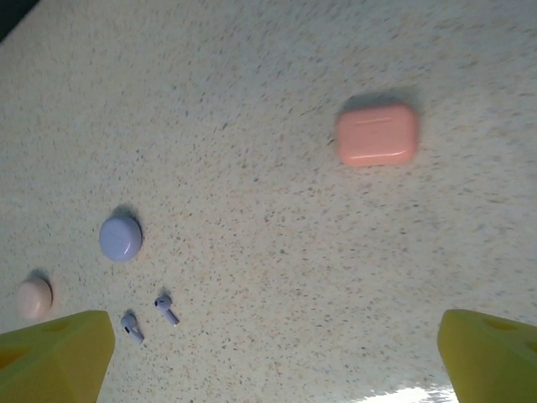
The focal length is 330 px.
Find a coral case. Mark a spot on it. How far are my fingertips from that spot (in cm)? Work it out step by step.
Where the fingertips would meet: pixel (274, 327), depth ≈ 9.3 cm
Coral case: pixel (377, 134), depth ≈ 23.5 cm
Ahead = object depth - fingertip depth = 23.5 - 9.3 = 14.2 cm
Right of the fingertips ≈ 7.6 cm
Down from the fingertips ≈ -8.5 cm
Total distance = √(ahead² + right² + down²) = √(14.2² + 7.6² + (-8.5)²) = 18.2 cm
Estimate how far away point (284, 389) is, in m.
0.285
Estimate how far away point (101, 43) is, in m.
0.374
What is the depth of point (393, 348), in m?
0.250
